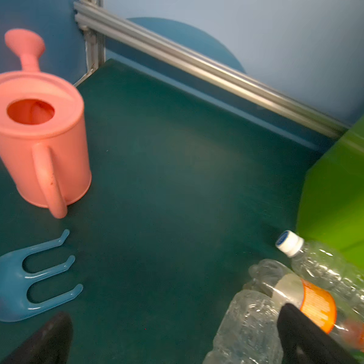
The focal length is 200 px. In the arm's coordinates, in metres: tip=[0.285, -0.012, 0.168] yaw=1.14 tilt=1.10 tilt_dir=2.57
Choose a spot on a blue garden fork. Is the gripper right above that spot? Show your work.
Blue garden fork: pixel (10, 290)
Where the gripper would land: (129, 339)
Offset right in the picture ≈ -0.127 m
Offset up in the picture ≈ 0.039 m
Picture right, in the arm's axes = (cos(yaw), sin(yaw)) = (cos(1.14), sin(1.14)) = (0.418, 0.909)
Picture up, in the arm's axes = (-sin(yaw), cos(yaw)) = (-0.909, 0.418)
Move = offset right * picture right + offset up * picture up = -0.127 * (0.418, 0.909) + 0.039 * (-0.909, 0.418) = (-0.089, -0.099) m
Goal = tip + move = (0.285, -0.012) + (-0.089, -0.099) = (0.196, -0.111) m
Distance to move = sqrt((-0.089)^2 + (-0.099)^2) = 0.133 m
Lined up (within 0.02 m)? 0.133 >= 0.02, so no
